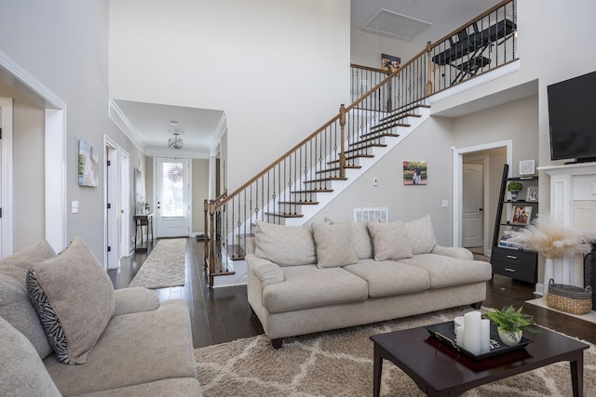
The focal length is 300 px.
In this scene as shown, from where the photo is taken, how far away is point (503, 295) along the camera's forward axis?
12.2ft

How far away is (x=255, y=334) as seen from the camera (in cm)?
265

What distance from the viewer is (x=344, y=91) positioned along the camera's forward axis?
6176 millimetres

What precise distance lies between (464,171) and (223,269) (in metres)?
5.78

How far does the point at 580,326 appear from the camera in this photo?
110 inches

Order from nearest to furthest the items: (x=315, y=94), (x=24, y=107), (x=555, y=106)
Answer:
(x=24, y=107)
(x=555, y=106)
(x=315, y=94)

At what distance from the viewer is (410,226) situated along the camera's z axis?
3.69m

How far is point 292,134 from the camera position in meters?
5.76

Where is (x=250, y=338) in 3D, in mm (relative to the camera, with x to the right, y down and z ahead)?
(-395, 1183, 2549)

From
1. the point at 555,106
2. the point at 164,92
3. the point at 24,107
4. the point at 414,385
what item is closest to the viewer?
the point at 414,385

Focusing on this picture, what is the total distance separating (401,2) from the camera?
6.49 meters

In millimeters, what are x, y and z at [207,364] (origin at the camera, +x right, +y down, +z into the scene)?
(-645, 1185, 2154)

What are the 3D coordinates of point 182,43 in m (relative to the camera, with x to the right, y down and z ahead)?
(-1.94, -2.60, 5.07)

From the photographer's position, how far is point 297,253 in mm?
3062

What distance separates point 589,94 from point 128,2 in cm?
631

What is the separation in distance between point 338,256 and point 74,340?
221 cm

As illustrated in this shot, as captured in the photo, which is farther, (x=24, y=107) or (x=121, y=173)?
(x=121, y=173)

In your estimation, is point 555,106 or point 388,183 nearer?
point 555,106

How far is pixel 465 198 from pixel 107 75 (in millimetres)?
7398

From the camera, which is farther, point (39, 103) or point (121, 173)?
point (121, 173)

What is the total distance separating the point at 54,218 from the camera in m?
2.84

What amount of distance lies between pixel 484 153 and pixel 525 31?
296 cm

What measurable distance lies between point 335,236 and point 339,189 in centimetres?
181
